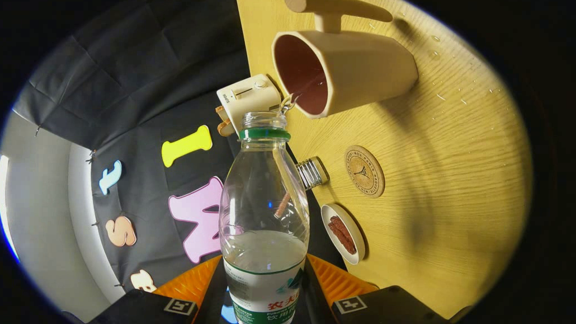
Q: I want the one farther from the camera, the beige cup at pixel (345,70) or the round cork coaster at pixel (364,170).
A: The round cork coaster.
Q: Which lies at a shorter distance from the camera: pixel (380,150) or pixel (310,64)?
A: Pixel (310,64).
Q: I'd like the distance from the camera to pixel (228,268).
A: 0.094 m.
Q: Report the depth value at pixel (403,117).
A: 0.156 m.
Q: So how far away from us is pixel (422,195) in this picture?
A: 0.160 m.
